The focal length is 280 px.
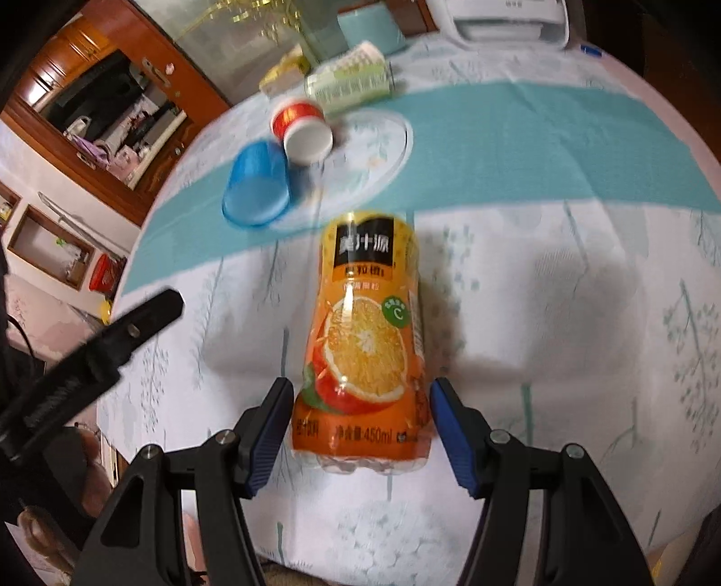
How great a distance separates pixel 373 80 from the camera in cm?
25.3

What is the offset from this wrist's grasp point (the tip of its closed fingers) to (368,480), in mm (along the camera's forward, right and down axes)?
(18, 3, 68)

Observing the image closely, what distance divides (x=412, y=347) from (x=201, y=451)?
0.292ft

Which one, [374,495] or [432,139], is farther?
[432,139]

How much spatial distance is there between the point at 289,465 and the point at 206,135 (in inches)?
31.68

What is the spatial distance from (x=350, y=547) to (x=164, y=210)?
2.104ft

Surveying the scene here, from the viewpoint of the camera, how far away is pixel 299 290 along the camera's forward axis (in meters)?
0.218

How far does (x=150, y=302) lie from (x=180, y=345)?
192mm

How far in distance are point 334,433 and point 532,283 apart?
147 millimetres

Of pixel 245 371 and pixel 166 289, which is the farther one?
pixel 245 371

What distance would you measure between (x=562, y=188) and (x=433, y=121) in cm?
15.5

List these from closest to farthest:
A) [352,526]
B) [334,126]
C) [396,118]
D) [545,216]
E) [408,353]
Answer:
1. [408,353]
2. [352,526]
3. [545,216]
4. [396,118]
5. [334,126]

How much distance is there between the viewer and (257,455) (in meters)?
0.070

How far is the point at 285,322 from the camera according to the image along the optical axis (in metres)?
0.212

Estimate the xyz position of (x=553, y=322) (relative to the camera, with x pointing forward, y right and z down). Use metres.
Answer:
(0.139, 0.117, 0.007)

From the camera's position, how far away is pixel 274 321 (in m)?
0.217

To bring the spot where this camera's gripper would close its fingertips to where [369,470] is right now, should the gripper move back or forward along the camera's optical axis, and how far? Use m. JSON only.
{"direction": "forward", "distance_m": 0.021}

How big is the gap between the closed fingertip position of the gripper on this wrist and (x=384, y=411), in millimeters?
35

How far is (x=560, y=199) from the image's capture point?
0.524ft

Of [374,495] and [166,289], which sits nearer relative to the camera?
[166,289]

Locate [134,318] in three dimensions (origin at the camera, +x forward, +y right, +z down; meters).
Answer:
(0.093, -0.103, 0.003)

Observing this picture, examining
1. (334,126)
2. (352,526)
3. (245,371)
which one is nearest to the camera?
(352,526)

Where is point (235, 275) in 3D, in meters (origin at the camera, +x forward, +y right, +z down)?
(0.259, -0.129, -0.036)

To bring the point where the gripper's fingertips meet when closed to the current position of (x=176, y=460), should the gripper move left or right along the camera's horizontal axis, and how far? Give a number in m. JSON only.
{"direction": "left", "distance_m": 0.060}

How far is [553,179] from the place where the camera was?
0.167 m

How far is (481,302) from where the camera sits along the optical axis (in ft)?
0.530

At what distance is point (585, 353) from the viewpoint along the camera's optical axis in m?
0.124
